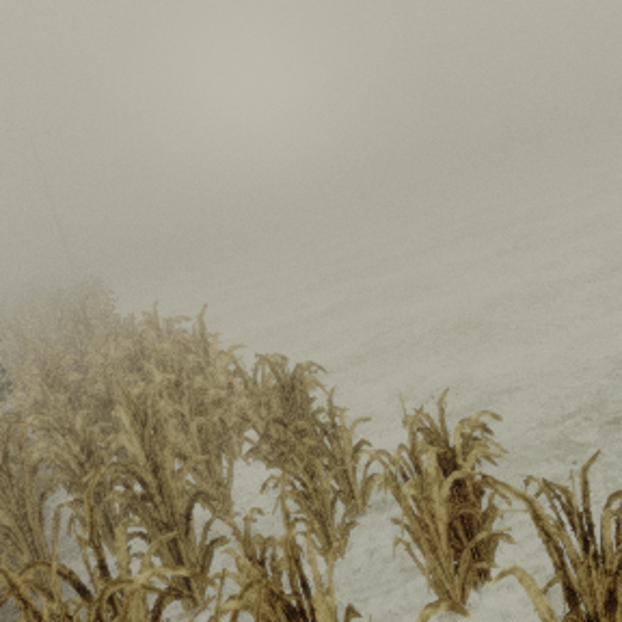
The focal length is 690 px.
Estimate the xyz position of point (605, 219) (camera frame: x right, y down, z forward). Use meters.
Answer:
(7.99, -2.50, 17.54)

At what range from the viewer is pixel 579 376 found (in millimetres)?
8155

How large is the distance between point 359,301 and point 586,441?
11.3 m

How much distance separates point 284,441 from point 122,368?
414 cm

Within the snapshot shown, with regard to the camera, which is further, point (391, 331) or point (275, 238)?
point (275, 238)

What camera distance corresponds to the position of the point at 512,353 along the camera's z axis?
388 inches

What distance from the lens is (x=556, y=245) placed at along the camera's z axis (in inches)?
644

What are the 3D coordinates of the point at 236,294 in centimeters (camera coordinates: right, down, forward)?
(-254, -63, 2663)

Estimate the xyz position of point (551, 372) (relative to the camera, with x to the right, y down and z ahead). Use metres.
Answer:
(3.14, 0.81, 8.61)

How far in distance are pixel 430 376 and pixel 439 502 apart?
5.65 meters

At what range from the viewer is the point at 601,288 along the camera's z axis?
11503mm

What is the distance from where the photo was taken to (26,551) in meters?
6.99

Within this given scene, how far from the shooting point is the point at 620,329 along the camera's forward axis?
9225 millimetres

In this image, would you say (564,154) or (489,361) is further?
(564,154)

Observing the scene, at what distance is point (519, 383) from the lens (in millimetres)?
8656

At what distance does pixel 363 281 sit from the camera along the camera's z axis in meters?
20.2

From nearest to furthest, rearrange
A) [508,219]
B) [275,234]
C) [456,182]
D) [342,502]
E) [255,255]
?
[342,502]
[508,219]
[255,255]
[456,182]
[275,234]

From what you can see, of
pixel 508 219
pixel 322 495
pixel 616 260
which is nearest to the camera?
pixel 322 495

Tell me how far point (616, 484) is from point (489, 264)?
37.8ft

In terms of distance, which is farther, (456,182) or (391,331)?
(456,182)
